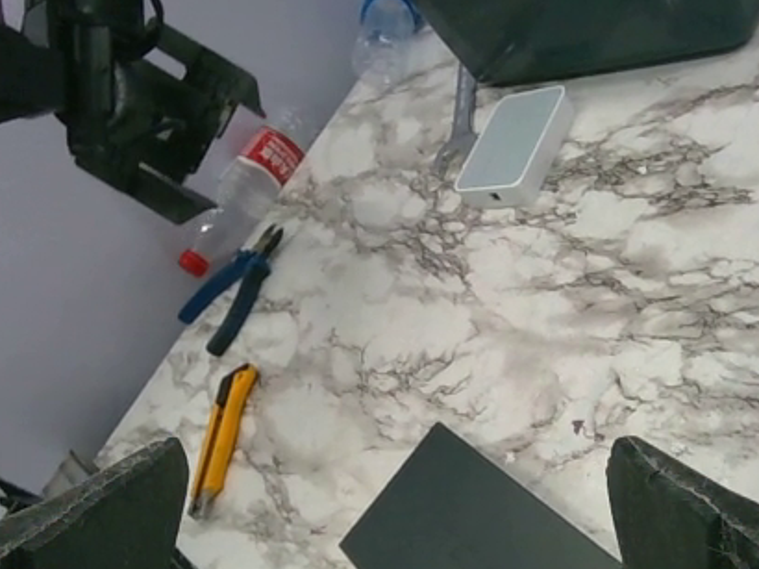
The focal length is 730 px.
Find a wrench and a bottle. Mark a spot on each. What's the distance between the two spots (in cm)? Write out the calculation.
Wrench: pixel (460, 143), depth: about 64.9 cm
Bottle: pixel (389, 17), depth: about 81.5 cm
Offset across the image: about 20.6 cm
Depth offset = 81.5 - 64.9 = 16.6 cm
Straight-line distance = sqrt(offset across the image^2 + depth offset^2) = sqrt(20.6^2 + 16.6^2) = 26.5 cm
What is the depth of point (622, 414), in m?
0.406
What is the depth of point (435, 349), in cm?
52.8
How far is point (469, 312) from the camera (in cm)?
52.8
